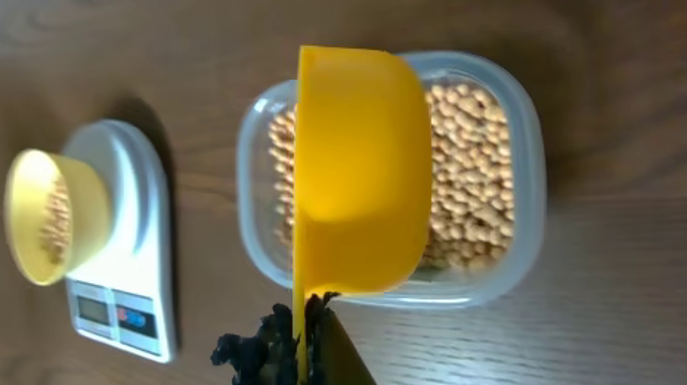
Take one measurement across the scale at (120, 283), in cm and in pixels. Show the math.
Physical size ≈ 21.9 cm
Opposite edges: (113, 121), (121, 348)
Size in the image = √((121 − 113)² + (348 − 121)²) = 227 px
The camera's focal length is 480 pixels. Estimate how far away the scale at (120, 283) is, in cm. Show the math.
Depth = focal length × physical size / size in the image = 480 × 21.9 / 227 = 46.3 cm
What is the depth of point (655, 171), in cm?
22.5
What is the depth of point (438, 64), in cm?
21.8
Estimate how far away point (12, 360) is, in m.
0.646
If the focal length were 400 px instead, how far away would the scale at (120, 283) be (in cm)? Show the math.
Depth = focal length × physical size / size in the image = 400 × 21.9 / 227 = 38.6 cm
